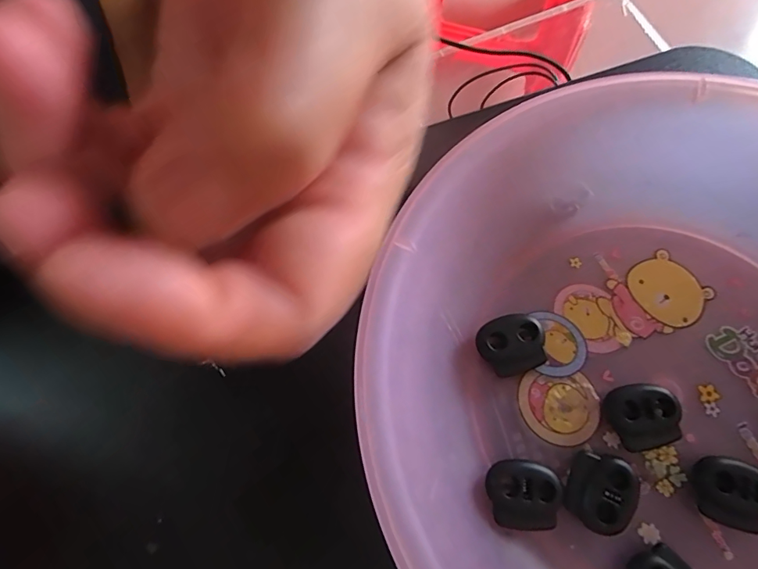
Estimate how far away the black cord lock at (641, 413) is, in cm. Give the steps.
Edge pixels: (602, 415), (681, 415)
Physical size ≈ 2.4 cm
Apparent size = 681 - 602 = 79 px
Focal length ≈ 470 px
Distance from the camera = focal length * physical size / apparent size = 470 * 2.4 / 79 = 14.3 cm
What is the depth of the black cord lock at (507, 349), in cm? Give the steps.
Edge pixels: (475, 342), (544, 342)
Physical size ≈ 2.3 cm
Apparent size = 544 - 475 = 69 px
Distance from the camera = focal length * physical size / apparent size = 470 * 2.3 / 69 = 15.7 cm
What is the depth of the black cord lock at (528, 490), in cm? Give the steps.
Edge pixels: (485, 488), (562, 488)
Physical size ≈ 2.3 cm
Apparent size = 562 - 485 = 77 px
Distance from the camera = focal length * physical size / apparent size = 470 * 2.3 / 77 = 14.0 cm
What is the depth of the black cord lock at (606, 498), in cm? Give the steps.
Edge pixels: (605, 454), (605, 535)
Physical size ≈ 2.4 cm
Apparent size = 535 - 454 = 81 px
Distance from the camera = focal length * physical size / apparent size = 470 * 2.4 / 81 = 13.9 cm
